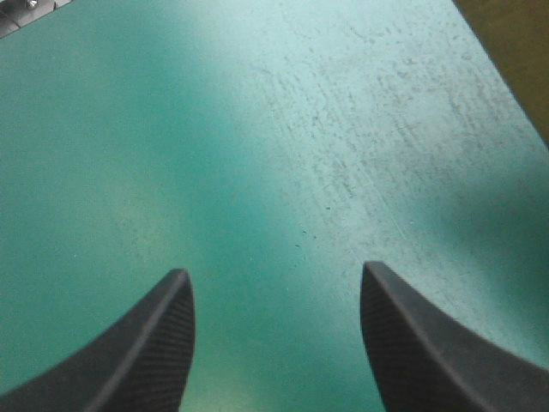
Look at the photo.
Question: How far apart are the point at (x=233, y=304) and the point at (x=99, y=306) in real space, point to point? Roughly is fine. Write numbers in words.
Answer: Five inches.

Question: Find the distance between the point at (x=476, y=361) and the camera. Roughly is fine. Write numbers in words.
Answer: Three inches.

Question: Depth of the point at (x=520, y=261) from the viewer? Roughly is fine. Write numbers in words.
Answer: Thirteen inches.

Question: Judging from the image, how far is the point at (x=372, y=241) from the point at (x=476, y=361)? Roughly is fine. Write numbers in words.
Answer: Eleven inches.

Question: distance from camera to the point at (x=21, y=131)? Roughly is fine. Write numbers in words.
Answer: Twenty inches.

